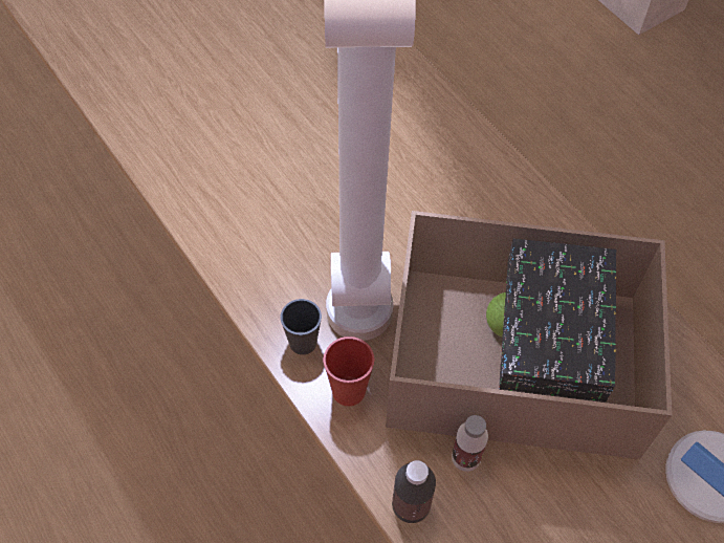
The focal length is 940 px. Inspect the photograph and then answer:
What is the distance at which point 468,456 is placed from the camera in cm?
139.1

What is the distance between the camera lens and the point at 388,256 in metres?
1.477

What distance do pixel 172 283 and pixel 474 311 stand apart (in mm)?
1346

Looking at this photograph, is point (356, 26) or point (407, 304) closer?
point (356, 26)

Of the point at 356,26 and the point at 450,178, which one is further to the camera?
the point at 450,178

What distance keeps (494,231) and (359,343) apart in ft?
0.927

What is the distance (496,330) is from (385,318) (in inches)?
7.18

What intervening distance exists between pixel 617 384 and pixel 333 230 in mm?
555

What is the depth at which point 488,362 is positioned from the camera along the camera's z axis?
1540 millimetres

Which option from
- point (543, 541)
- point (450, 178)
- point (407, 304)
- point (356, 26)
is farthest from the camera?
point (450, 178)

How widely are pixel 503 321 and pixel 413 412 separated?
8.66 inches

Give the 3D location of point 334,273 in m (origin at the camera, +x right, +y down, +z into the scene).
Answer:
(-0.042, 0.002, 1.457)

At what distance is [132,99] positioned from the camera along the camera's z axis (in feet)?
6.031

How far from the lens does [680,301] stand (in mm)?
2710

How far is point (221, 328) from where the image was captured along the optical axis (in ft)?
8.669

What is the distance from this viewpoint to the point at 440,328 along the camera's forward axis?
1.573 metres

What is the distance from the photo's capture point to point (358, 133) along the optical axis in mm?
1130

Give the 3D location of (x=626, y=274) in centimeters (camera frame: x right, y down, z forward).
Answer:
(43.7, 0.4, 155.3)

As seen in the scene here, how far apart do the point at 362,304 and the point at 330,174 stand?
1.154 feet

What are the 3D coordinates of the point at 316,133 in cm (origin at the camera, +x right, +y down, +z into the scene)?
(-8.6, -26.2, 179.9)

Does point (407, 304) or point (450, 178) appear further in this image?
point (450, 178)

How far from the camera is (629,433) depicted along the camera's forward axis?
138.1 centimetres

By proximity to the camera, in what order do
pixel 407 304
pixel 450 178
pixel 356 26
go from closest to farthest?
pixel 356 26
pixel 407 304
pixel 450 178
